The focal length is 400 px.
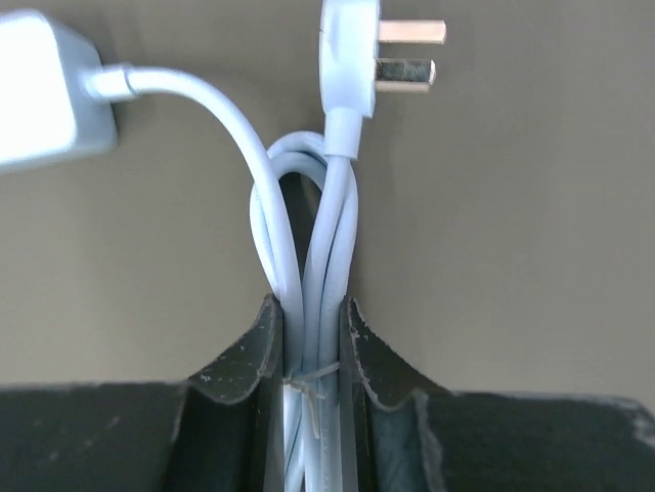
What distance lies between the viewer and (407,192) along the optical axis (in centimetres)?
15.3

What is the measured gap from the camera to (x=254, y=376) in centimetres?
7.8

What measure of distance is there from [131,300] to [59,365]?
5.0 cm

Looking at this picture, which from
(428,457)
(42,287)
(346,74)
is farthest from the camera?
(42,287)

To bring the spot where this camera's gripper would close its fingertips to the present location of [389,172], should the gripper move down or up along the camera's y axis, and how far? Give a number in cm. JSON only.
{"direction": "up", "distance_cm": 4.9}

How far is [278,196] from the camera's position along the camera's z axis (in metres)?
0.127

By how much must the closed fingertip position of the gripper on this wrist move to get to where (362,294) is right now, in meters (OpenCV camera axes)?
(0.018, -0.002, 0.013)

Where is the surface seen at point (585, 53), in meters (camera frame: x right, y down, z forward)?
(0.090, -0.068, 0.138)

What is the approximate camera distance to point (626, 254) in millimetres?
149

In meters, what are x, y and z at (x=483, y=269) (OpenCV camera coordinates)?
(0.061, 0.008, 0.155)

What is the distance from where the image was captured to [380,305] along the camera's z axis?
16.2cm

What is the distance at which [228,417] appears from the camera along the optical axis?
0.044 m

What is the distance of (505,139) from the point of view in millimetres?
146

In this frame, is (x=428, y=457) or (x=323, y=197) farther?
(x=323, y=197)

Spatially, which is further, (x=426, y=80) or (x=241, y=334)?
(x=241, y=334)

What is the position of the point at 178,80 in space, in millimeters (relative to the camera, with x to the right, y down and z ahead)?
(-50, -56, 132)

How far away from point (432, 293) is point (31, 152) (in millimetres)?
155

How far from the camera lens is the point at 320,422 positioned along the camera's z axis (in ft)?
0.445

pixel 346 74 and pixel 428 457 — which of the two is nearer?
pixel 428 457

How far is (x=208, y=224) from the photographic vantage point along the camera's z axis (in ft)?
0.537

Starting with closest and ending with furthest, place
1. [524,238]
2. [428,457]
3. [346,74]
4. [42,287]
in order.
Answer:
[428,457] < [346,74] < [524,238] < [42,287]

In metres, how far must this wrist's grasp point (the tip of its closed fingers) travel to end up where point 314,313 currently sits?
0.019

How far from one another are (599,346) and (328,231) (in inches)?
4.67

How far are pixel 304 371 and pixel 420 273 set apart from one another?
0.197ft

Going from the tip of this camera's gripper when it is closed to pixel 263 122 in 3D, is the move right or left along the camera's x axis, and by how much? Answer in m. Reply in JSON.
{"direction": "left", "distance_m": 0.021}

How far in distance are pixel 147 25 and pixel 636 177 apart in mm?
191

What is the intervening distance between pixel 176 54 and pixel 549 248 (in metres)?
0.161
